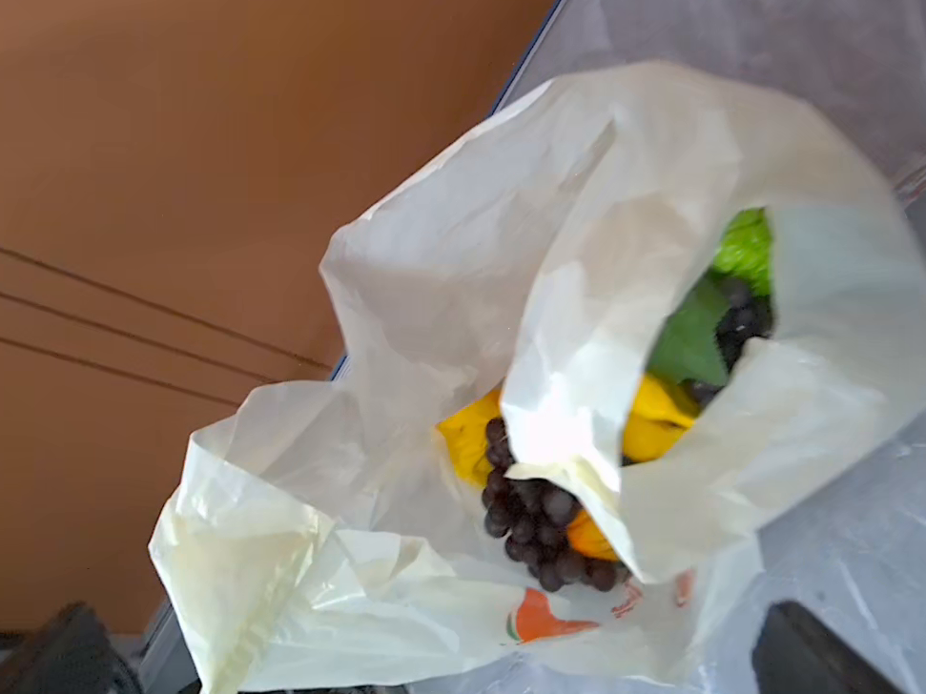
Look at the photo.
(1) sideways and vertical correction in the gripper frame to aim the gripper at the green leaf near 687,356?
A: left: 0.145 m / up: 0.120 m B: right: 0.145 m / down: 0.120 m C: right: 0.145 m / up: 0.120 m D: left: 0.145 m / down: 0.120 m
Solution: B
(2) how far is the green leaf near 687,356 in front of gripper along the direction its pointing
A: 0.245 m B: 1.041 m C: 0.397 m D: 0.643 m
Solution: A
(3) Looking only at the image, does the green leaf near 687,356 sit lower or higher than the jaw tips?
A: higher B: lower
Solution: A
